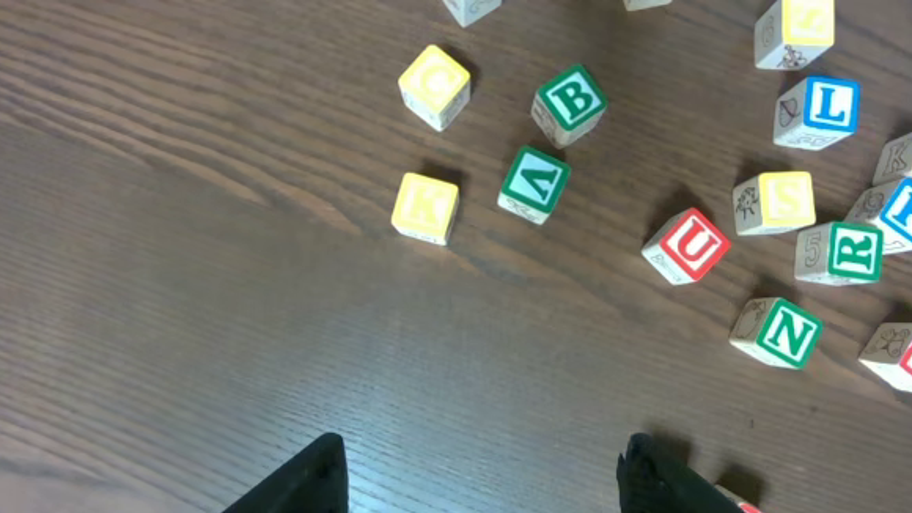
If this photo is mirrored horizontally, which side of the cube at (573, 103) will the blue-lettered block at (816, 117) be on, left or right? left
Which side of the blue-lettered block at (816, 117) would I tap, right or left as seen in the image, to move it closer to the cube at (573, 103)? right
